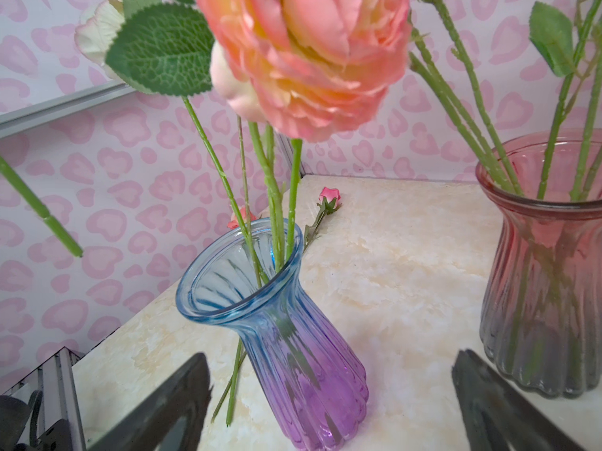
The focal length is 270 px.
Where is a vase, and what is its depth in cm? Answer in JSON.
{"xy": [305, 363], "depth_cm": 22.4}
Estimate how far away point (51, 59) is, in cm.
50.2
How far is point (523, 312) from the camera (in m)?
0.227
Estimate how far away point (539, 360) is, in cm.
23.6
